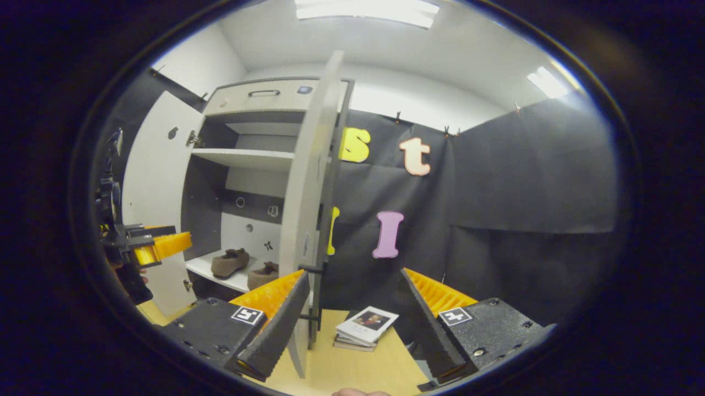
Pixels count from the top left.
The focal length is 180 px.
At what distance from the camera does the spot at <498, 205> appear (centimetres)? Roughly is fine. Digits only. 60
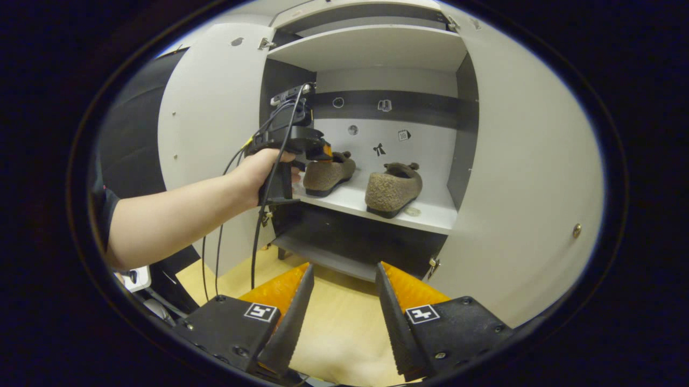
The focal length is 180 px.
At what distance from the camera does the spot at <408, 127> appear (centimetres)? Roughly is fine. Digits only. 47
